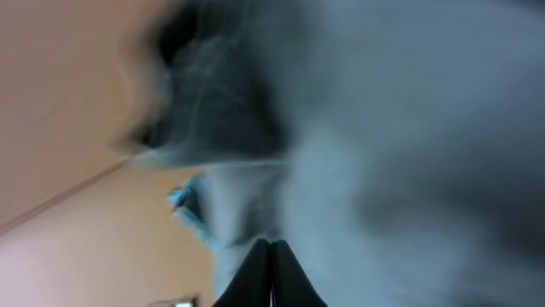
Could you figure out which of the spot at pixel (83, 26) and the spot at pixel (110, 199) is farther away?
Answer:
spot at pixel (110, 199)
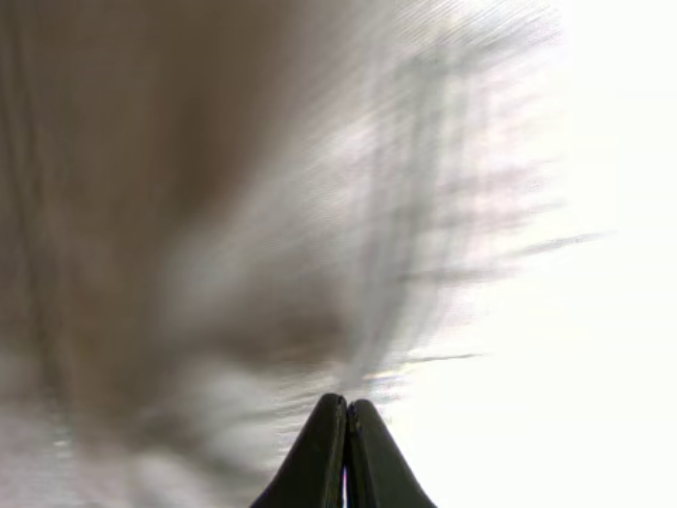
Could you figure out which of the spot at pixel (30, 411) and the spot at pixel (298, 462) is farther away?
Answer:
spot at pixel (30, 411)
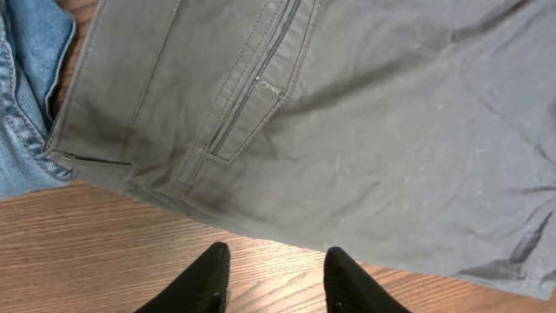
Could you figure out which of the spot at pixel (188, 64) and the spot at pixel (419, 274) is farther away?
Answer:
spot at pixel (419, 274)
